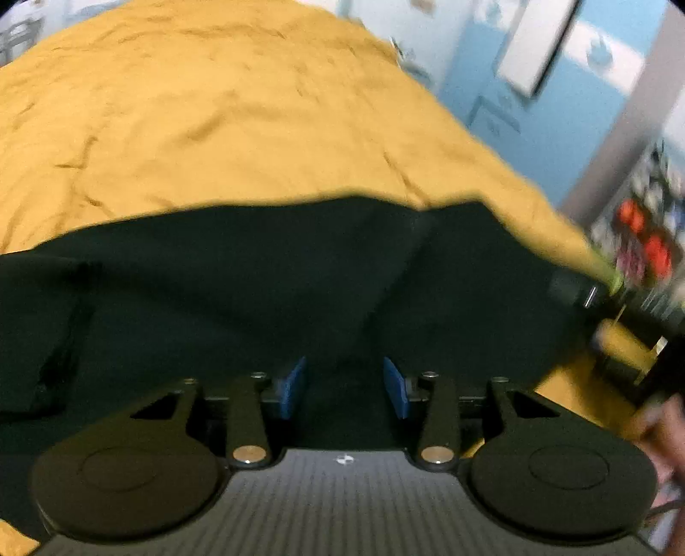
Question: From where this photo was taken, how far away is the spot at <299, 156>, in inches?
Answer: 12.4 in.

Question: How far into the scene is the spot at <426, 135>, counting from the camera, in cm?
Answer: Estimated at 46.1 cm.

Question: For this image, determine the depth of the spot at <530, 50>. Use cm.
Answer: Depth: 107.8 cm.

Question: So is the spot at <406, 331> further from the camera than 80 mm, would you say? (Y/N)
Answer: Y.

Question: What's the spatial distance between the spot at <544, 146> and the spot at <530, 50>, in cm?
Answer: About 52.7 cm apart.

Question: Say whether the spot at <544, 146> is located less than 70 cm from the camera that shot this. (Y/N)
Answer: N.

